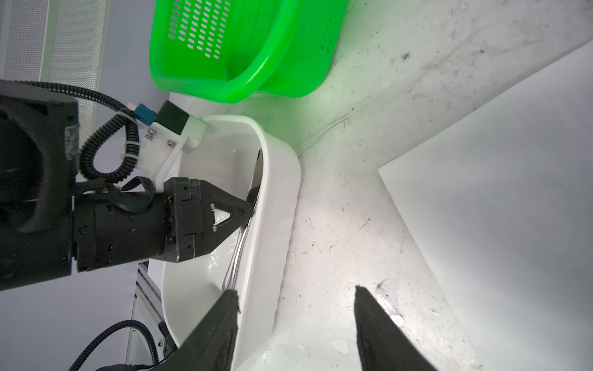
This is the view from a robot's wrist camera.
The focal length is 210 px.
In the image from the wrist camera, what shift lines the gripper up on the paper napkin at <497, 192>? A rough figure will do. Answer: right: 13 centimetres, then up: 2 centimetres
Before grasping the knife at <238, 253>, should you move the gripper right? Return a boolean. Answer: false
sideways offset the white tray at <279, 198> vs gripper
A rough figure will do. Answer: left: 1 centimetre
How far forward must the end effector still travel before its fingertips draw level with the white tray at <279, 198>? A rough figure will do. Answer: 9 centimetres
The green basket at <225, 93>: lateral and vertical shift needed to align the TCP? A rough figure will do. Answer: left: 5 centimetres, then up: 7 centimetres
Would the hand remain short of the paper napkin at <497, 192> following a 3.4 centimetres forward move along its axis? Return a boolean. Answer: true
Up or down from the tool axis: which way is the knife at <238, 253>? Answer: down
